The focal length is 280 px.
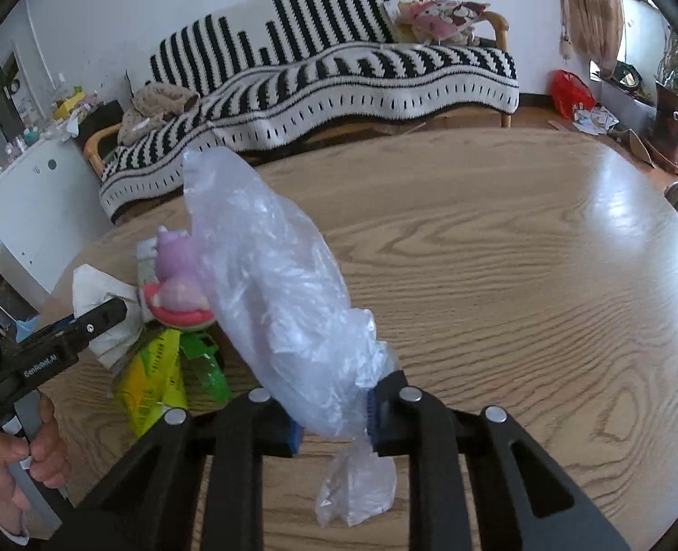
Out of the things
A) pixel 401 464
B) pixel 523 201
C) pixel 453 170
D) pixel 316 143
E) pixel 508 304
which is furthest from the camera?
pixel 316 143

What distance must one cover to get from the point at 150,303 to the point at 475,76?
0.97 m

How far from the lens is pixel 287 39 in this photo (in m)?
0.88

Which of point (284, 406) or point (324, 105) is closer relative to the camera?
point (284, 406)

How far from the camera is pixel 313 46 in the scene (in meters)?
0.90

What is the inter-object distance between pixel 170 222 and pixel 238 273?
35.0 cm

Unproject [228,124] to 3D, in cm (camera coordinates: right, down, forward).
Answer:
(-33.0, -45.5, 69.7)

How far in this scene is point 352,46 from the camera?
0.90 m

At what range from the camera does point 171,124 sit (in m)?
0.76

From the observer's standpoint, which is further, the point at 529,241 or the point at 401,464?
the point at 529,241

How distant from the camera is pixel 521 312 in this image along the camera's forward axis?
0.525 ft

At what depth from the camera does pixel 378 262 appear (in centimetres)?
21.5

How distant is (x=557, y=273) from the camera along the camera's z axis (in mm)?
168

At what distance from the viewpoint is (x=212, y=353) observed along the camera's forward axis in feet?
0.54

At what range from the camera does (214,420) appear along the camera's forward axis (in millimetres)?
69

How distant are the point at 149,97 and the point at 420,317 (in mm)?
1445

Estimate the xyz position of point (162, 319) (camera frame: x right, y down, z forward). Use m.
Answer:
(-0.112, 0.028, 0.149)

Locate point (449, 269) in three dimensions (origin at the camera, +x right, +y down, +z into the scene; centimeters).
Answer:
(8.2, -0.5, 19.6)

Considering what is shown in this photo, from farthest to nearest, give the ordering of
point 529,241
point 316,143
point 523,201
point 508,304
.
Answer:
1. point 316,143
2. point 523,201
3. point 529,241
4. point 508,304

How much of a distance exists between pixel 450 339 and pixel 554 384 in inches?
3.13

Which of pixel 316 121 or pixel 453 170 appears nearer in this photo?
pixel 453 170

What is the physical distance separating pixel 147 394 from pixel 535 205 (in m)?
0.35

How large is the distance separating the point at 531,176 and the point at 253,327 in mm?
316
